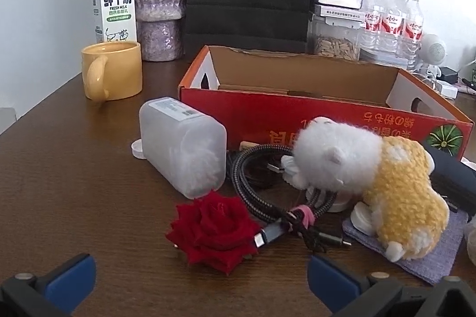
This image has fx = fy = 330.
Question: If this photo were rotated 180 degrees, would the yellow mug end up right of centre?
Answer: yes

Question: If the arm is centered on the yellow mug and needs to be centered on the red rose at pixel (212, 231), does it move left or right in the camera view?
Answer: right

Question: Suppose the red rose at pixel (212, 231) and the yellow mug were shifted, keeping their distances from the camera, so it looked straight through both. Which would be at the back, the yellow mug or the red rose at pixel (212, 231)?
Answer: the yellow mug

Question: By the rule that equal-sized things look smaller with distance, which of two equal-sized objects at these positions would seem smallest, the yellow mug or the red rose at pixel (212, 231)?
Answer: the yellow mug

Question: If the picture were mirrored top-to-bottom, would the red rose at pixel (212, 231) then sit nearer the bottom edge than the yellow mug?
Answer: no

